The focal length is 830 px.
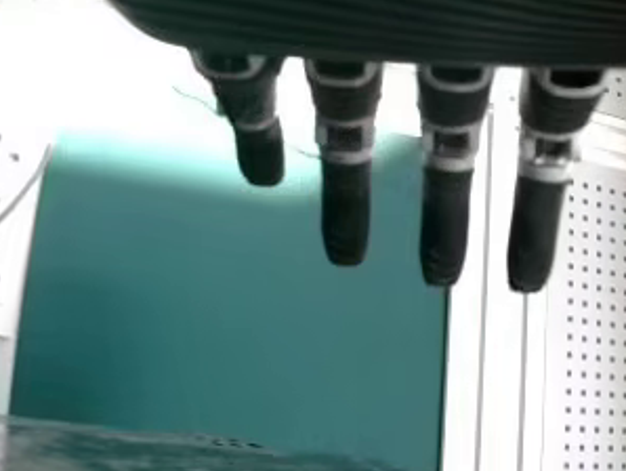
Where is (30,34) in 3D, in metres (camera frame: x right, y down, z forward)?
(-0.168, -0.118, 0.479)

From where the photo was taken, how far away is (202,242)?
518 millimetres

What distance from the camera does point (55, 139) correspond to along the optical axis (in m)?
0.487

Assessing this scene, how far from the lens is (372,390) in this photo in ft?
1.778

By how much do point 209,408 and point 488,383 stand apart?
19.7 cm

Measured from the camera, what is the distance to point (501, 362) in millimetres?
577

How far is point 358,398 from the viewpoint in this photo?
0.535 metres

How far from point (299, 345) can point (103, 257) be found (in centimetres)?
13.3

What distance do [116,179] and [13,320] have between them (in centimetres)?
10.7

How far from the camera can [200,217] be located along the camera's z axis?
1.711 feet

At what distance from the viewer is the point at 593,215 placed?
2.099 feet

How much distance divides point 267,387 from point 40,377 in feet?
0.450

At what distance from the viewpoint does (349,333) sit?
54.6 cm

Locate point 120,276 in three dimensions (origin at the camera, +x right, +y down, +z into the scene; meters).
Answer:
(-0.113, 0.024, 0.491)

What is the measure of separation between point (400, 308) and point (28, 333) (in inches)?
9.56

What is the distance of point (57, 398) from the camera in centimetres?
45.7

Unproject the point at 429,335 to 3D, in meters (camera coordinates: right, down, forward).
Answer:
(0.079, 0.068, 0.571)

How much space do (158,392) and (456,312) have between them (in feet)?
0.709
